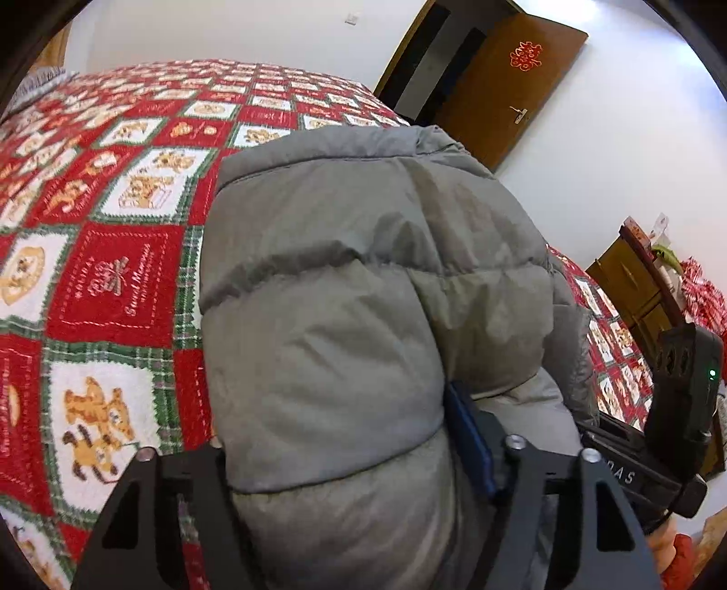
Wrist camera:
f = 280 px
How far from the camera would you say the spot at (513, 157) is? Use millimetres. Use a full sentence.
The distance between the lens and the spot at (513, 157) is 1620mm.
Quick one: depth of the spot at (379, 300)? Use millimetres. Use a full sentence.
The z-distance from the camera to the spot at (379, 300) is 84mm.
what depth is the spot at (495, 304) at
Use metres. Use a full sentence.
From the lens, the spot at (495, 304) is about 0.097m away.
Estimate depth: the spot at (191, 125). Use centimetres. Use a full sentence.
The z-distance from the camera to the spot at (191, 125) is 23.0cm.
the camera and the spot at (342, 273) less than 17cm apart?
yes
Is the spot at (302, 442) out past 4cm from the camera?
yes
